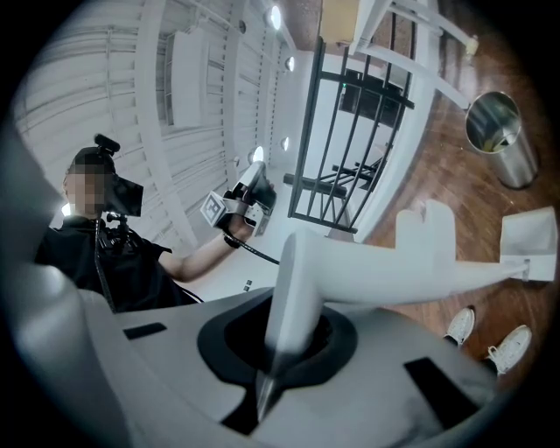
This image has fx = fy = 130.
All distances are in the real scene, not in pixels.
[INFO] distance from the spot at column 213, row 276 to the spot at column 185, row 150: 91.2 inches
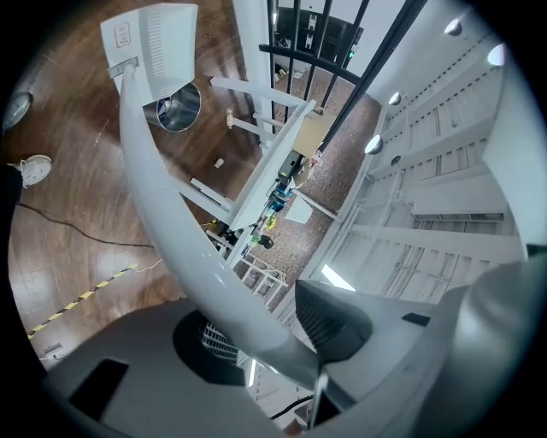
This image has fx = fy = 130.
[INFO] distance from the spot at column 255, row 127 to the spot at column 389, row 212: 120.4 inches
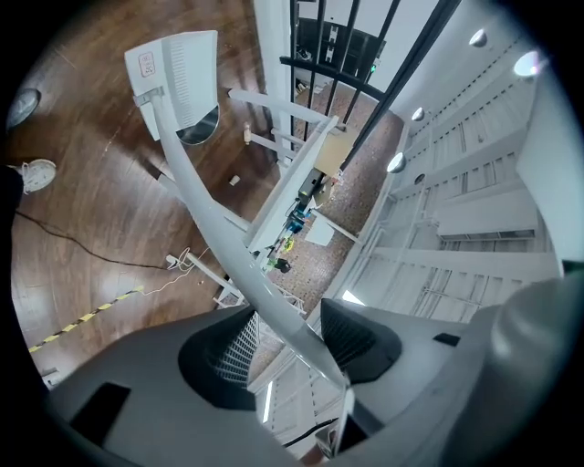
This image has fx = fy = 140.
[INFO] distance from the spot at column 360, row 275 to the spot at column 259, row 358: 160.6 inches
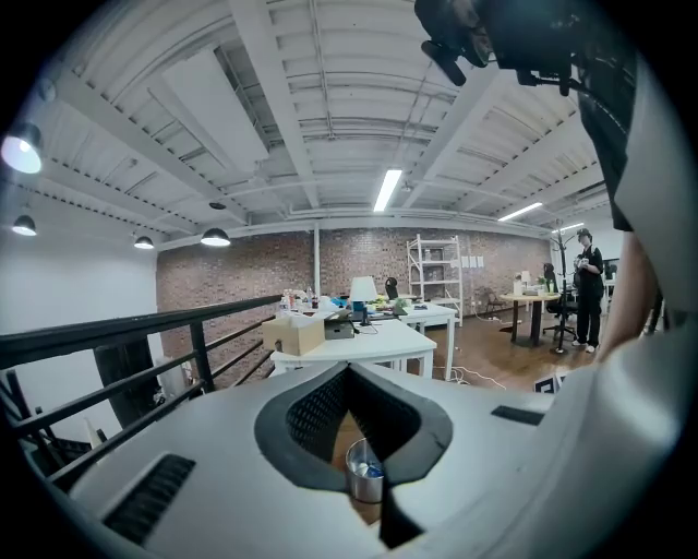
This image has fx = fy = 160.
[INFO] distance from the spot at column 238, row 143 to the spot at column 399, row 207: 120.4 inches
